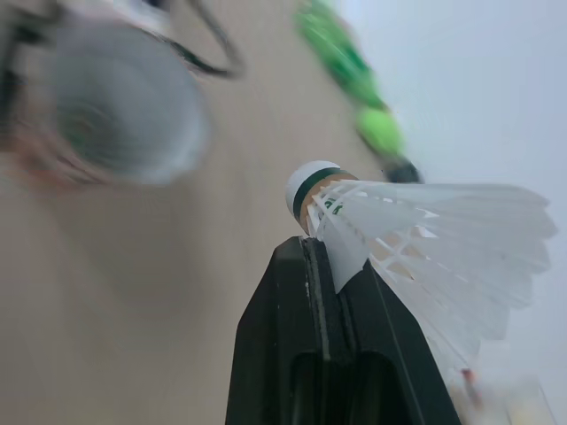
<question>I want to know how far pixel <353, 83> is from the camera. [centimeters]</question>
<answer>~61.5 cm</answer>
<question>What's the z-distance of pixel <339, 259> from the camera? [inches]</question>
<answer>~3.0 in</answer>
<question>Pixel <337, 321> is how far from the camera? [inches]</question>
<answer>~2.4 in</answer>
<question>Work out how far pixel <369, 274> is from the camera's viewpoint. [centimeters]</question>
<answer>~7.1 cm</answer>
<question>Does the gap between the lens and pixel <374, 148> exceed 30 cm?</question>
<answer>Yes</answer>
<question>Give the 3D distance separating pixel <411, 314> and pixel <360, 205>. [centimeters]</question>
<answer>~3.7 cm</answer>
